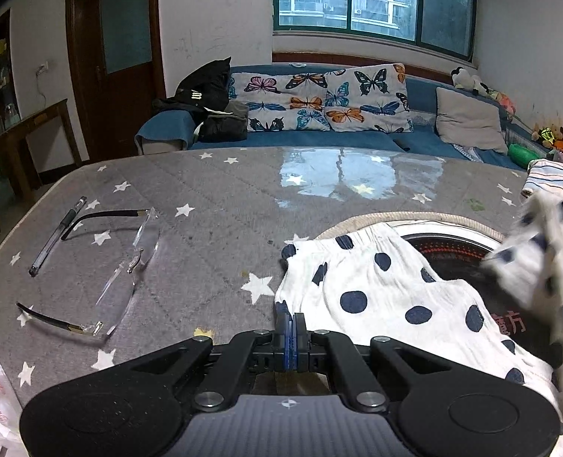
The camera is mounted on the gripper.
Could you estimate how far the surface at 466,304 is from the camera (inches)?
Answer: Its depth is about 6.9in.
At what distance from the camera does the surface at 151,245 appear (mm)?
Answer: 246mm, roughly.
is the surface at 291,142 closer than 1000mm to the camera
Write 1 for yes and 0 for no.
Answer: 0
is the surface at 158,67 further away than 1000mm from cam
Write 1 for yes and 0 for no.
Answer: 1
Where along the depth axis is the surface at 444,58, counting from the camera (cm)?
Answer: That's 198.7cm.
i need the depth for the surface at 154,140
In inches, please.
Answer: Looks like 45.0in.
